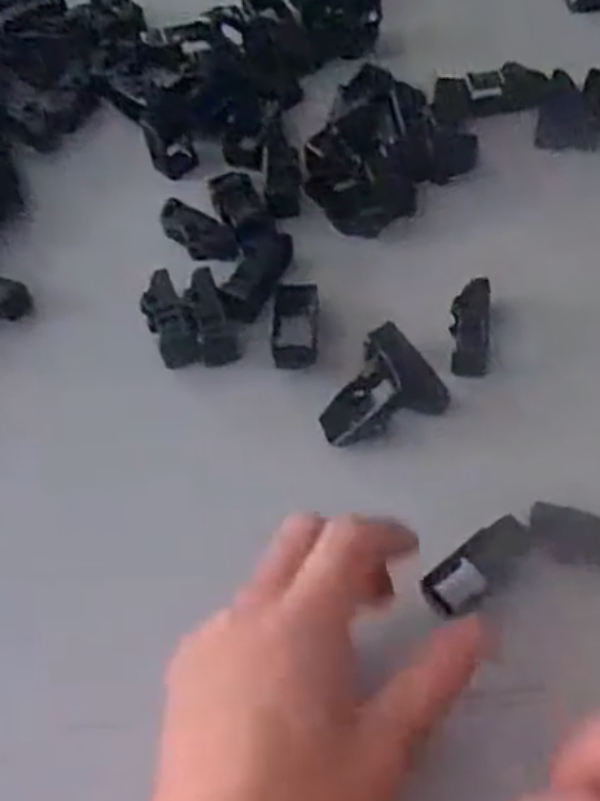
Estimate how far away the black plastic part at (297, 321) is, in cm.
45.6
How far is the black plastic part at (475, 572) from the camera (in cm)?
38.3
